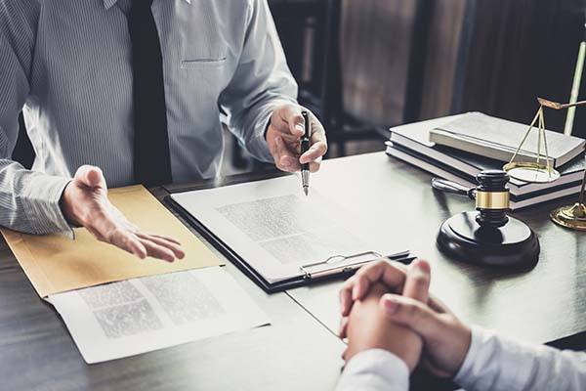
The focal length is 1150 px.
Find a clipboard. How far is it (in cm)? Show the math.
Position in the image: (306, 270)
Edge pixels: (163, 199), (409, 262)
Size in pixels = sqrt((409 - 163)^2 + (262 - 199)^2) = 254 px
Physical size: about 34.5 cm
Distance = focal length * physical size / size in pixels = 1150 * 34.5 / 254 = 156.2 cm
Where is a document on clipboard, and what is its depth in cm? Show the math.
Position in the image: (281, 231)
Edge pixels: (172, 201), (404, 260)
Size in pixels = sqrt((404 - 172)^2 + (260 - 201)^2) = 239 px
Physical size: about 34.8 cm
Distance = focal length * physical size / size in pixels = 1150 * 34.8 / 239 = 167.4 cm
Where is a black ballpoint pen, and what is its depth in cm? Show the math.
Position in the image: (305, 150)
Edge pixels: (306, 110), (306, 195)
Size in pixels = 195 - 110 = 85 px
Physical size: about 13.3 cm
Distance = focal length * physical size / size in pixels = 1150 * 13.3 / 85 = 179.9 cm
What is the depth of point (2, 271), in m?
1.53
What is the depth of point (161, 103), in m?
1.93
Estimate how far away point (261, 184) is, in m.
1.84
